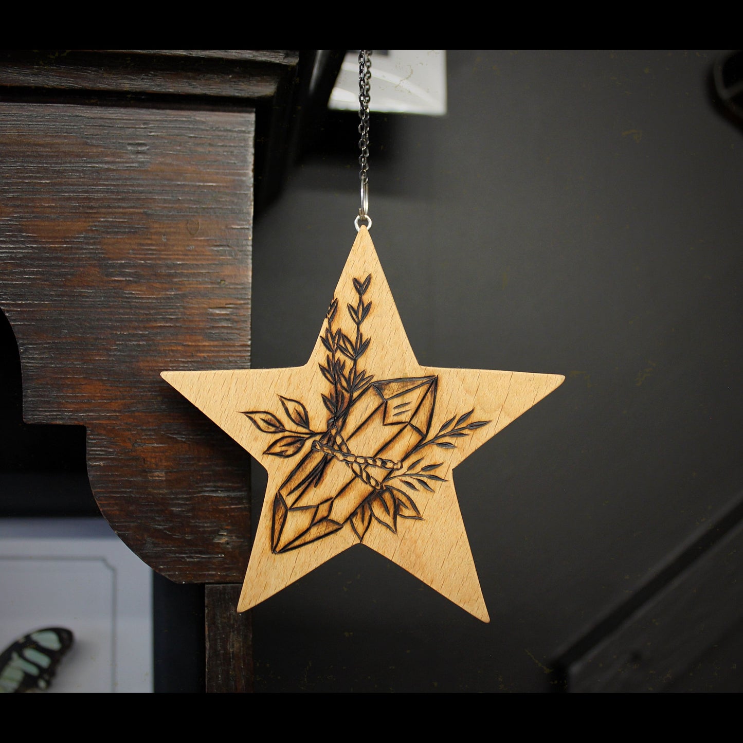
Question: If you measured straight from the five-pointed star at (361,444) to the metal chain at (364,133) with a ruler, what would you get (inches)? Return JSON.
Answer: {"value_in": 3.2}

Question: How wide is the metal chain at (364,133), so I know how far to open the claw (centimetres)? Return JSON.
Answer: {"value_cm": 0.2}

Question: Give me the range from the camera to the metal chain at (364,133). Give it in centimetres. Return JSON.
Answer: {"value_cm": 23.6}

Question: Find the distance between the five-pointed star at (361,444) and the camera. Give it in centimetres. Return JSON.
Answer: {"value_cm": 21.7}

